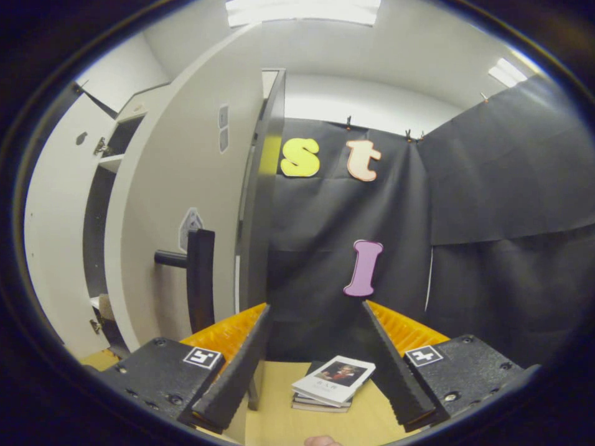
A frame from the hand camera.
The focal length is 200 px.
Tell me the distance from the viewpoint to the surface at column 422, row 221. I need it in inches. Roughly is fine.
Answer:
32 in
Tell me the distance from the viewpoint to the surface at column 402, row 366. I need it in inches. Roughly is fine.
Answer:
2 in
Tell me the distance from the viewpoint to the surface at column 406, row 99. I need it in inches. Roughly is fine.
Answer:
41 in
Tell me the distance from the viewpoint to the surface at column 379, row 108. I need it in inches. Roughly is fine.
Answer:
40 in
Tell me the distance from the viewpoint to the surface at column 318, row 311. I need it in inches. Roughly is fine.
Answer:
32 in
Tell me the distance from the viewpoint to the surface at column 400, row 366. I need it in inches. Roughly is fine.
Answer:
2 in
